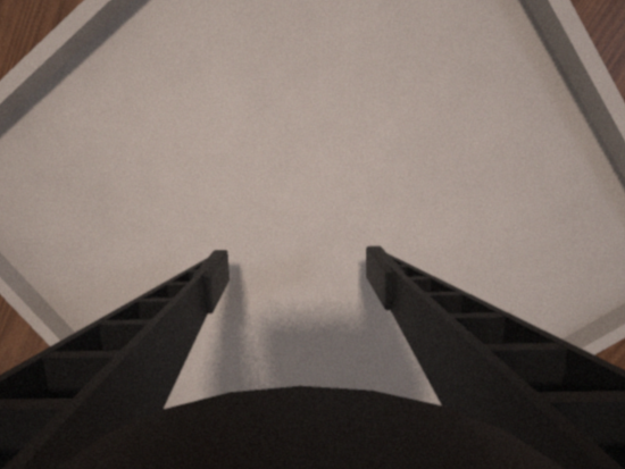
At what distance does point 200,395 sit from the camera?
7.85 inches

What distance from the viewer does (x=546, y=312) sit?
0.643ft

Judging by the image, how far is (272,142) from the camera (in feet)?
0.548

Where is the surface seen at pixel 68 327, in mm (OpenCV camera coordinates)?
(-138, 52, 184)

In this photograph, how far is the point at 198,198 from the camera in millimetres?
172

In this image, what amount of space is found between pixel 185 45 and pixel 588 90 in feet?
0.603

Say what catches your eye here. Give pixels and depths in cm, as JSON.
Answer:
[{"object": "tray", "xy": [315, 150], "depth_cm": 16.9}]

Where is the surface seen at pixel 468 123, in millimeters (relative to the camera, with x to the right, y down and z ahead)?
(73, -54, 170)

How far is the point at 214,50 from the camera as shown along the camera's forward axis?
15.6 cm

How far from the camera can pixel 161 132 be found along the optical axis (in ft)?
0.535

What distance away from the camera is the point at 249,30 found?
0.155 metres

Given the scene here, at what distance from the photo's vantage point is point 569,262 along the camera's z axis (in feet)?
0.622
